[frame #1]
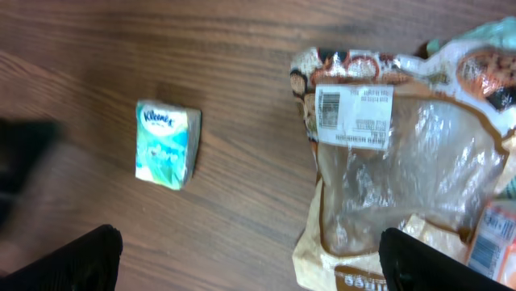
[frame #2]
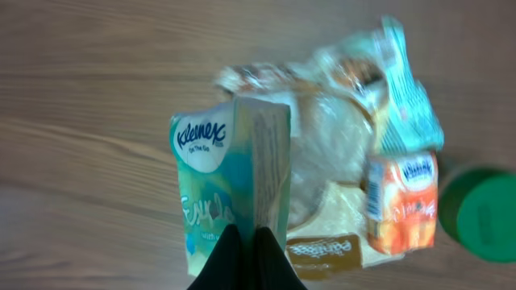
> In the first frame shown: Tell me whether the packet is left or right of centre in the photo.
Left.
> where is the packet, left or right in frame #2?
Right.
